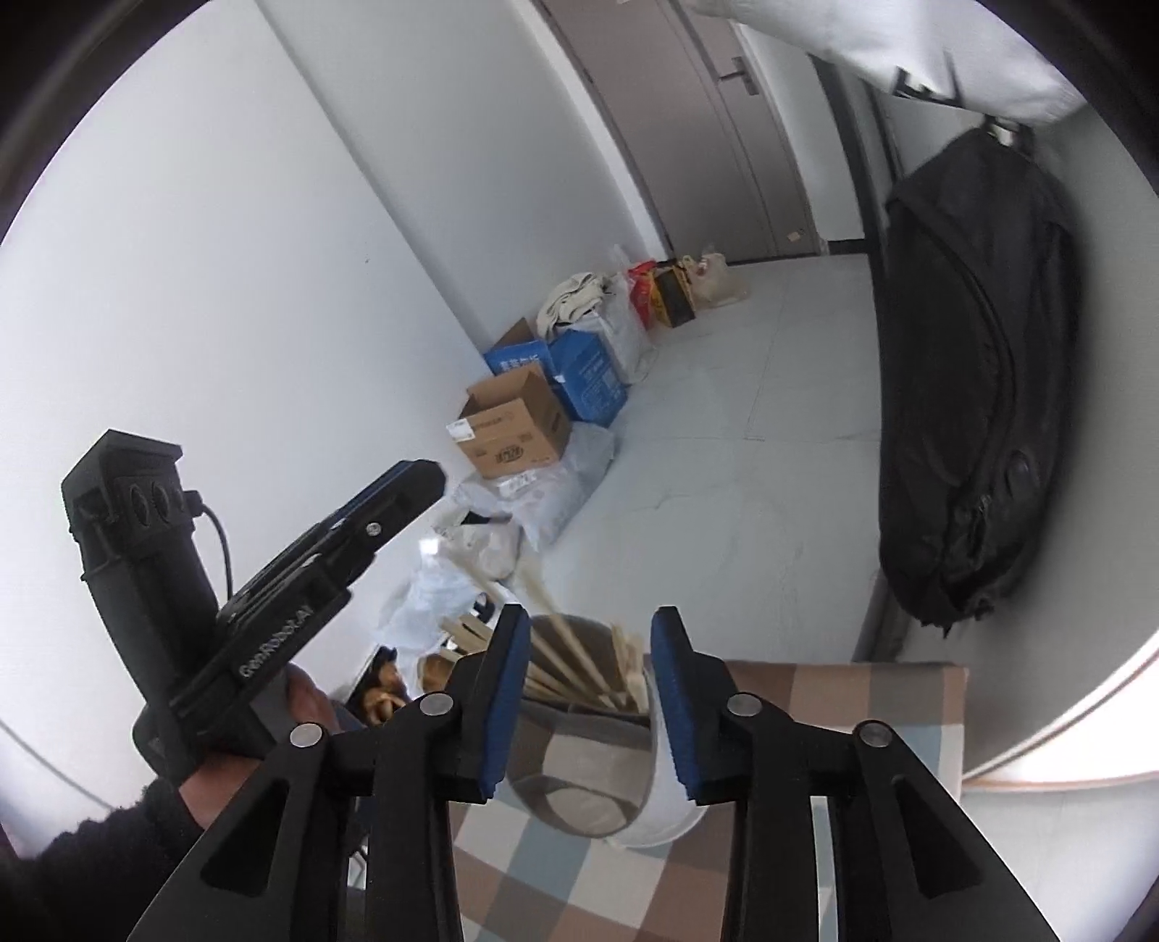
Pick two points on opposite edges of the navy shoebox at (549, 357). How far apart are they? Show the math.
Real span ≈ 43.2 cm
Edges: (507, 332), (625, 401)
Span in the image = √((625 - 507)² + (401 - 332)²) = 137 px
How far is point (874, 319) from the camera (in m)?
1.167
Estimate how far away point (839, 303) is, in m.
1.304
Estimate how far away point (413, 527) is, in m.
1.082
